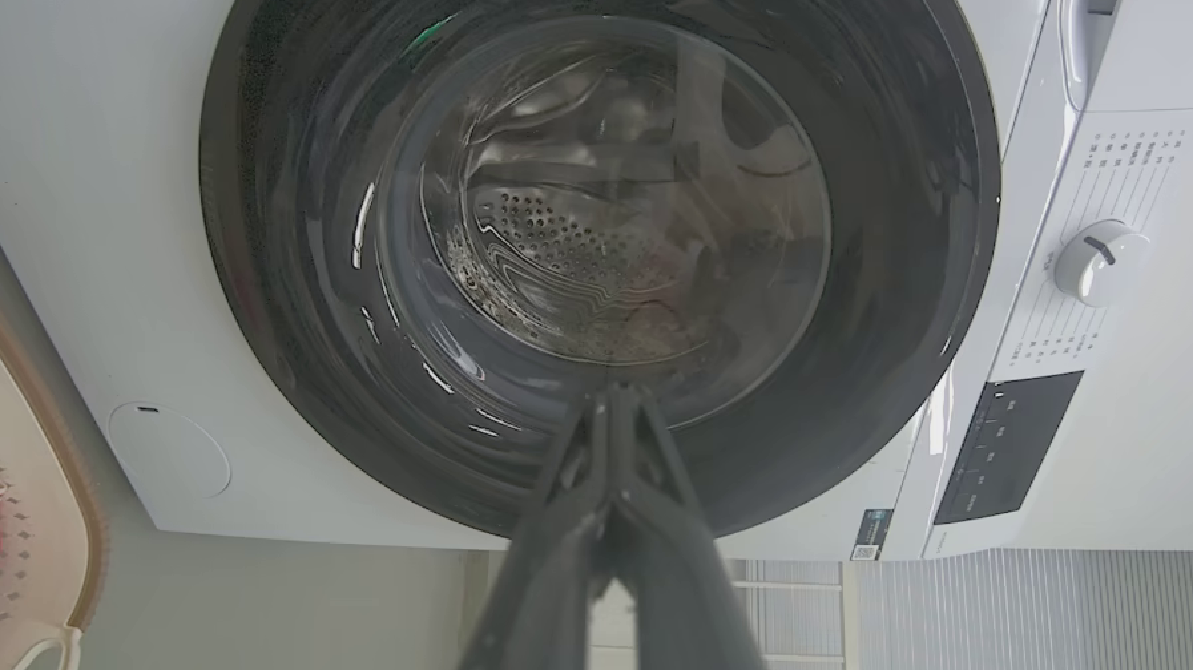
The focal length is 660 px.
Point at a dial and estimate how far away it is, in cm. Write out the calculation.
Pixel: (1103, 259)
Opposite edges: (1077, 298), (1125, 225)
Size in the image = sqrt((1125 - 1077)**2 + (298 - 225)**2) = 87 px
True size ~ 5.7 cm
Depth = focal length * true size / size in the image = 660 * 5.7 / 87 = 43.2 cm
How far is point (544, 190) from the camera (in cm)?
48.7
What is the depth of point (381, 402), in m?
0.490
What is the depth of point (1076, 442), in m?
0.572
